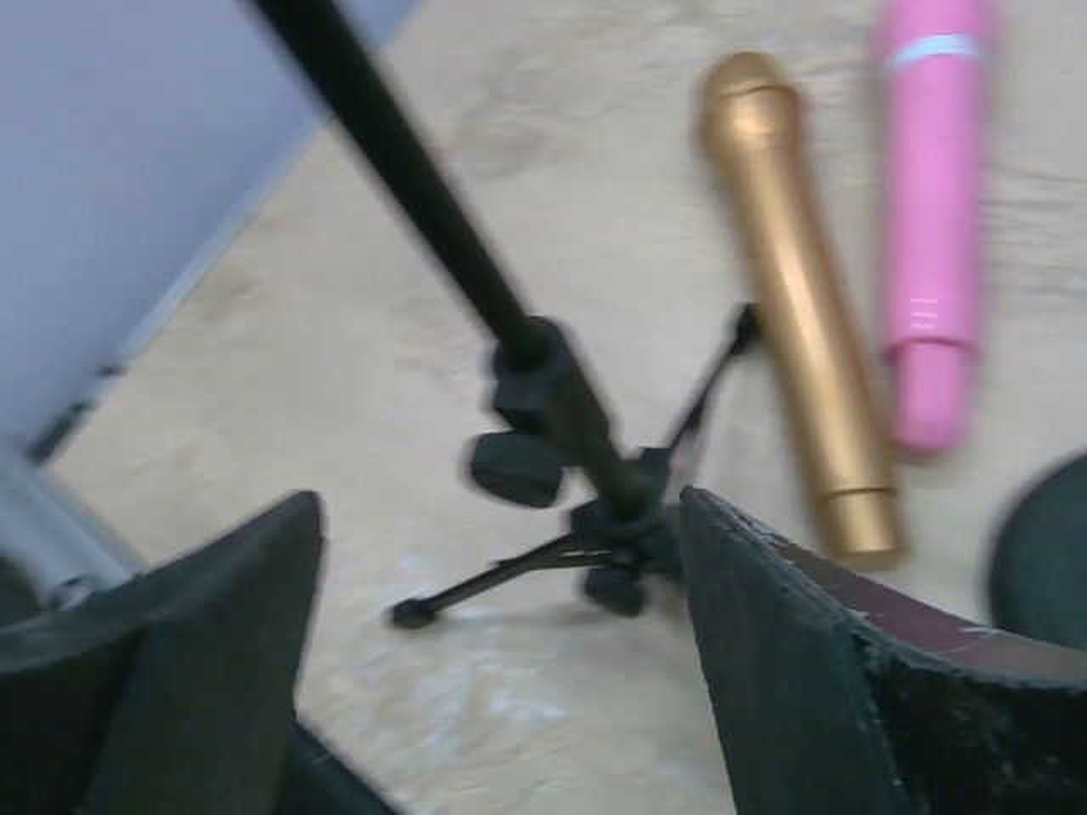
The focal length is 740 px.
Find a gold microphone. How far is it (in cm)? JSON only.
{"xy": [751, 101], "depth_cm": 31.2}
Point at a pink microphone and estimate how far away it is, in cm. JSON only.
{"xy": [936, 33], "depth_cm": 30.0}
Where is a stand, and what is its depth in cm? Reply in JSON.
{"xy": [622, 544], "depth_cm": 22.4}
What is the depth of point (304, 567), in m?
0.125
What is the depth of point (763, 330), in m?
0.304
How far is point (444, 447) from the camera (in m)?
0.345
